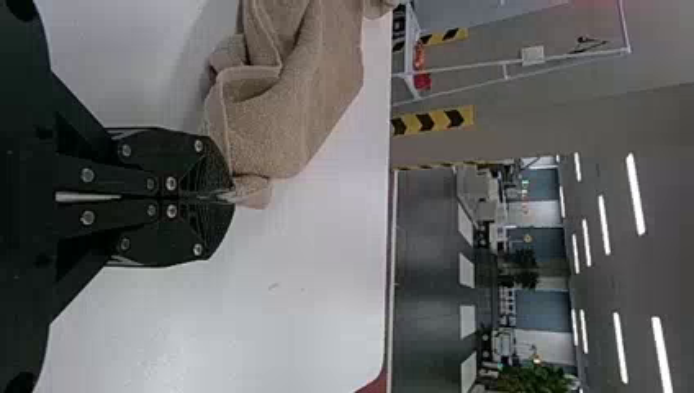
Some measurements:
Prompt: Please tell me the depth of pixel <550, 189> as seen from the camera. Answer in a sentence.
Response: It's about 11.82 m away.

Prompt: please estimate depth for pixel <392, 290>
Tell me briefly.
Response: Roughly 3.07 m.

Prompt: Depth reading at pixel <282, 187>? Answer in a sentence.
Response: The camera is 0.37 m from pixel <282, 187>.

Prompt: How much distance separates the camera from pixel <236, 81>? Answer in a sentence.
Response: The camera is 0.29 m from pixel <236, 81>.

Prompt: Which of pixel <447, 364> and pixel <30, 269> is the camera farther from? Answer in a sentence.
Response: It would be pixel <447, 364>.

Prompt: distance camera pixel <424, 113>
Tell me briefly.
Response: 2.36 m from the camera.

